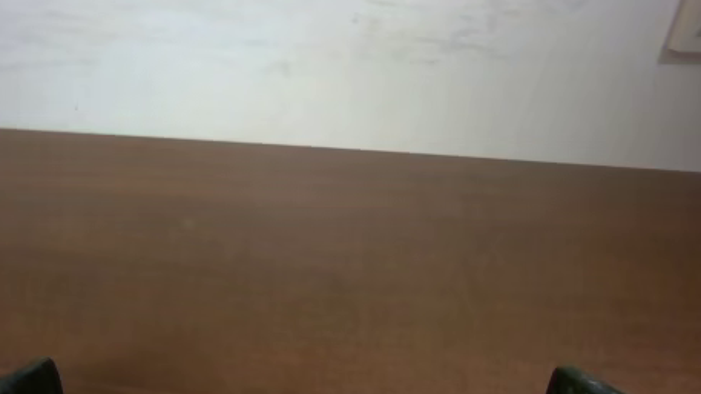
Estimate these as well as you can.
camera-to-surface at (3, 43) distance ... 569 mm.
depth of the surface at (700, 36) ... 554 mm.
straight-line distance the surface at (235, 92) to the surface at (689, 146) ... 542 mm.
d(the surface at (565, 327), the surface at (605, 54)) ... 344 mm.
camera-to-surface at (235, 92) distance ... 595 mm.
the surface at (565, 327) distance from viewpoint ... 371 mm.
